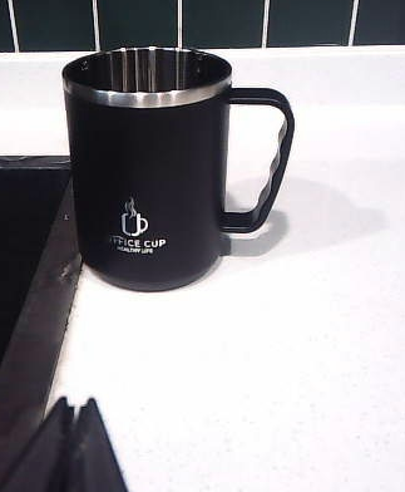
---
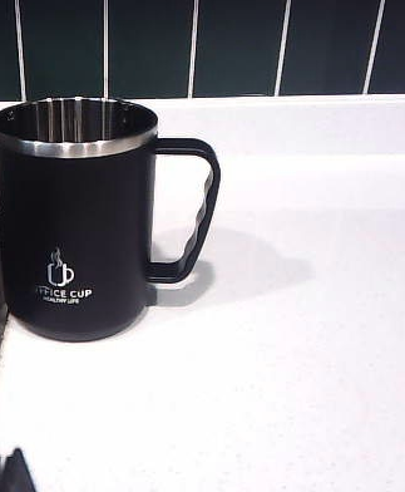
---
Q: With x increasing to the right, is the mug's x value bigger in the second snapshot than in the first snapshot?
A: no
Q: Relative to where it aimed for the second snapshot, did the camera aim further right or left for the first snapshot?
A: left
